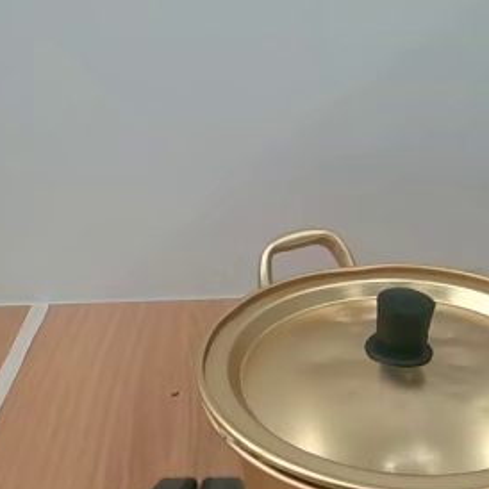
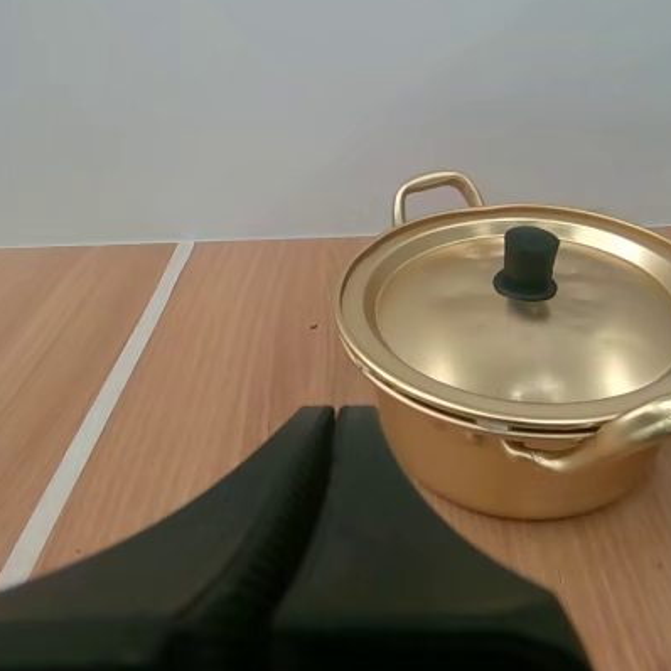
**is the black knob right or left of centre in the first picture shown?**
right

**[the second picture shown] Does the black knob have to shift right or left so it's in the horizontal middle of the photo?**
left

